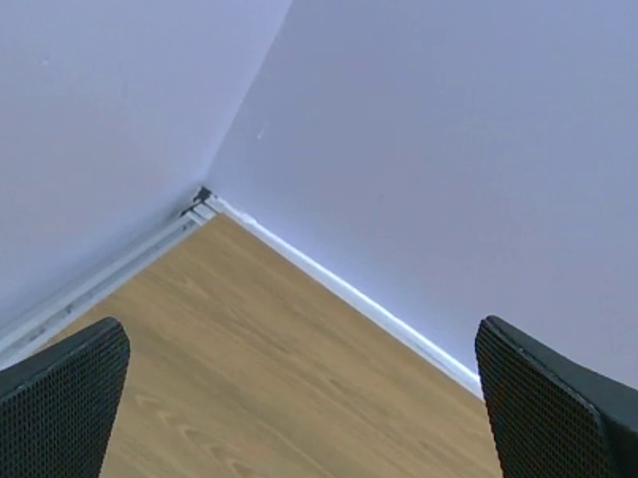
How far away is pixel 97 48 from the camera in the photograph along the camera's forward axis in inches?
17.31

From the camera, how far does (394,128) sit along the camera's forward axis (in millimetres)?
734

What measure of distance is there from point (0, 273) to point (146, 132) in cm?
18.3

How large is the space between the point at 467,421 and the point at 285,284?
0.28 meters

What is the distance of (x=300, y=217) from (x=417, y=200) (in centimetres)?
16.0

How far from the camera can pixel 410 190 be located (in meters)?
0.76

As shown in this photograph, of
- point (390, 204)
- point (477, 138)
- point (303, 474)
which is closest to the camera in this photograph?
point (303, 474)

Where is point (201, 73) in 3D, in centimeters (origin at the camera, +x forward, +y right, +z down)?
(62.4, -11.7, -16.5)

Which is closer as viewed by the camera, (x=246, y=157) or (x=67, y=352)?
(x=67, y=352)

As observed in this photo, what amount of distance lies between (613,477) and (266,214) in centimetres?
76.8

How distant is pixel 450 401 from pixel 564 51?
41.9cm

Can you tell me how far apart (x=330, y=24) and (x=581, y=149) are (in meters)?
0.31

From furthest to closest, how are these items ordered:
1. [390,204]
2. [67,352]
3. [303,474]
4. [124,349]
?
[390,204], [303,474], [124,349], [67,352]

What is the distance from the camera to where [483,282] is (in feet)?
2.53

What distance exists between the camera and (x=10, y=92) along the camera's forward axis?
15.15 inches

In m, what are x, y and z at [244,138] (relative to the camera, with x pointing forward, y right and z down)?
(0.804, -0.096, -0.129)

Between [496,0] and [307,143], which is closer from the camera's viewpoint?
[496,0]

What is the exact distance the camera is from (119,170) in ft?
1.92

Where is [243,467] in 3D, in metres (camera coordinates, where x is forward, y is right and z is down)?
(0.533, -0.066, 0.199)

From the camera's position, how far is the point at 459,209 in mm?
746

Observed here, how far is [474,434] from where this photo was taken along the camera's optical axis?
728 mm

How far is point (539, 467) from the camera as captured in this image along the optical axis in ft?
0.35

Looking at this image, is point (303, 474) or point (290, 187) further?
point (290, 187)
